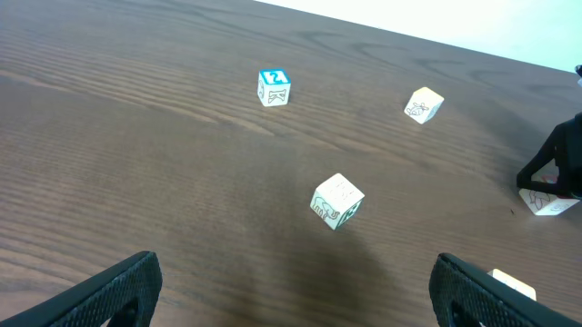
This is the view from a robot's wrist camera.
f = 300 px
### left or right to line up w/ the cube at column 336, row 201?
I'm going with right.

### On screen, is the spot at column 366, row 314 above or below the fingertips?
In the image, the spot at column 366, row 314 is below the fingertips.

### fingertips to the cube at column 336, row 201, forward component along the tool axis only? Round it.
Approximately 13 centimeters.

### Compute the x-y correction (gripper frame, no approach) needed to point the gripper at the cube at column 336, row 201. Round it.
Move 4 centimeters to the right and 6 centimeters down.

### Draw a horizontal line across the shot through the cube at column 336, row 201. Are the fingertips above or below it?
In the shot, the fingertips are below the cube at column 336, row 201.

